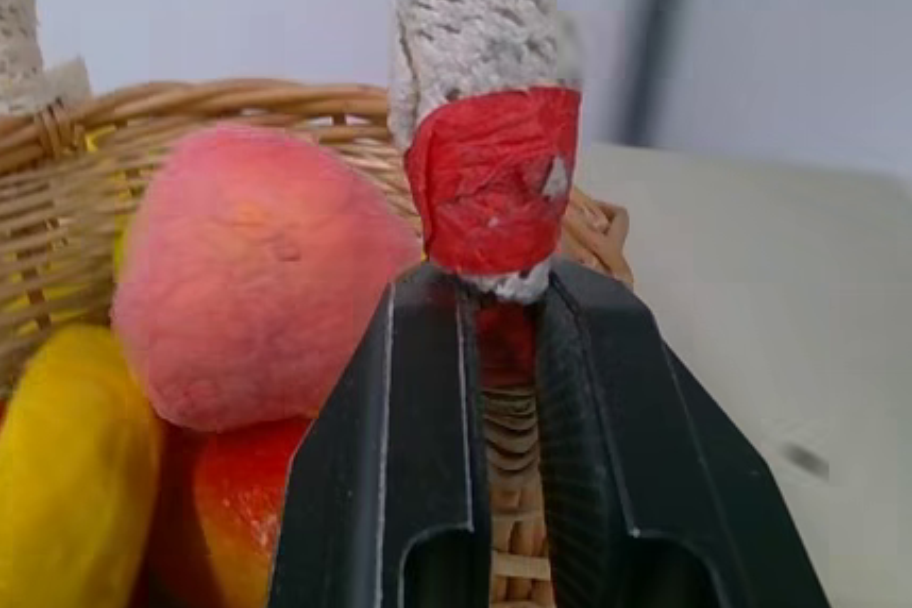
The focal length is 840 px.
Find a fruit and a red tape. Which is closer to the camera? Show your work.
Fruit: at (266, 249), depth ≈ 17.2 cm
Red tape: at (485, 152), depth ≈ 8.3 cm
Compare the depths: 8.3 < 17.2
Closer: red tape
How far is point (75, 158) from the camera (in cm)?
25.1
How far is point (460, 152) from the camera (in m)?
0.08
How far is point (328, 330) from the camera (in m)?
0.18
